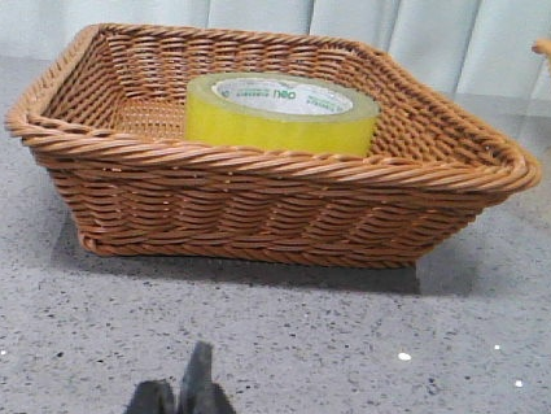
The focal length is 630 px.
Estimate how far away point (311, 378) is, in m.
0.242
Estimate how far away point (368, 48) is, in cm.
53.4
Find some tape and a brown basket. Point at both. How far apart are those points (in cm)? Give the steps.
Tape: at (285, 122), depth: about 32.3 cm
Brown basket: at (145, 191), depth: about 27.7 cm
Gap across the image: about 8.0 cm
Depth gap = 32.3 - 27.7 = 4.6 cm
Total distance = sqrt(gap across the image^2 + depth gap^2) = sqrt(8.0^2 + 4.6^2) = 9.2 cm
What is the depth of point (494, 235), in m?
0.382
